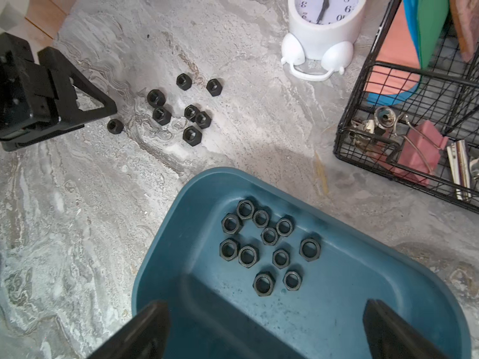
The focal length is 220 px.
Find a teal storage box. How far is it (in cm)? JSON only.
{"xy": [338, 332], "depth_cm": 20.9}
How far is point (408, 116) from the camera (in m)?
0.234
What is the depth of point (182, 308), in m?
0.232
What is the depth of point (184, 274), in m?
0.243
